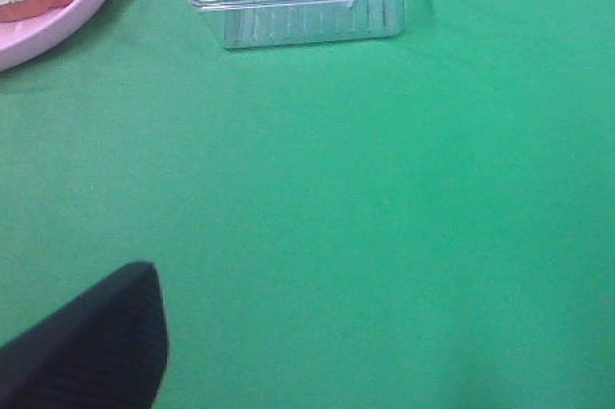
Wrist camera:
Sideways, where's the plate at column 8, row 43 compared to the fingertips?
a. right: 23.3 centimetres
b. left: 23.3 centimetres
b
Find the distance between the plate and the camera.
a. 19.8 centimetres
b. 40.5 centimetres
b
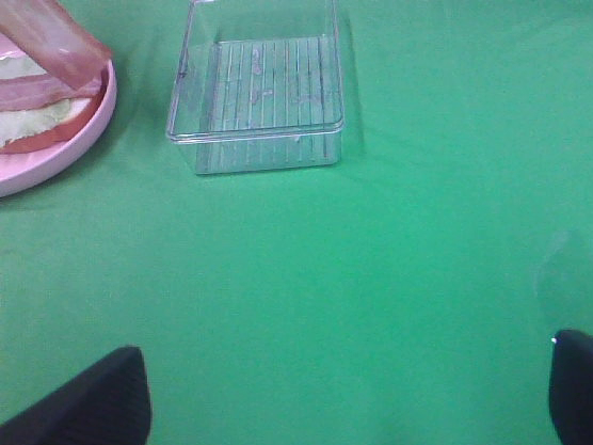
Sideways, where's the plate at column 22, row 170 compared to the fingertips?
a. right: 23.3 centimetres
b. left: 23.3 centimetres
b
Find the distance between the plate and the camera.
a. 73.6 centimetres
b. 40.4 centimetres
b
